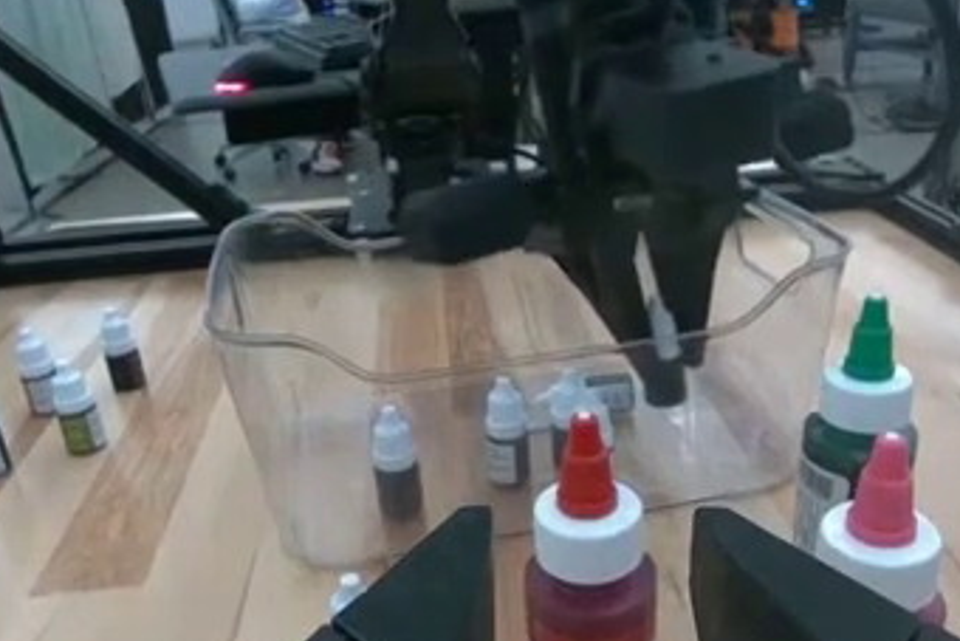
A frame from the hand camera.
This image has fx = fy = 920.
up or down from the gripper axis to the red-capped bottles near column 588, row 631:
down
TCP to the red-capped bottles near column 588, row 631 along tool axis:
9.4cm
